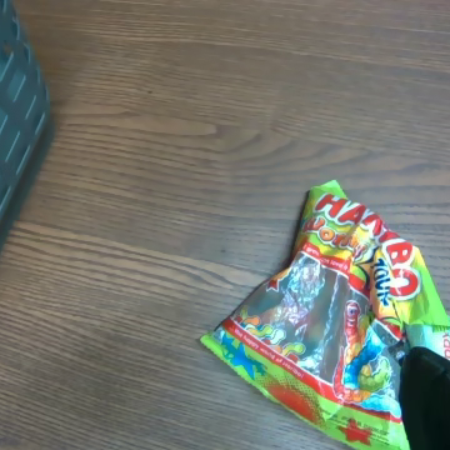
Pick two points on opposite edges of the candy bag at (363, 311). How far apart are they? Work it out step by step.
Physical size ≈ 13.4 cm
Endpoints: (291, 410), (412, 247)
Size in the image = sqrt((412 - 291)^2 + (410 - 247)^2) = 203 px
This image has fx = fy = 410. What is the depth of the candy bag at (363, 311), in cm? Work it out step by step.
Depth = focal length * physical size / size in the image = 410 * 13.4 / 203 = 27.1 cm
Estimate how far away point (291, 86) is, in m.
0.368
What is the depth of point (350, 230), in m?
0.285
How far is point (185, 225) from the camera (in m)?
0.336
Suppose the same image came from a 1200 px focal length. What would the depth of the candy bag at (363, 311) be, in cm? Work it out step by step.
Depth = focal length * physical size / size in the image = 1200 * 13.4 / 203 = 79.2 cm
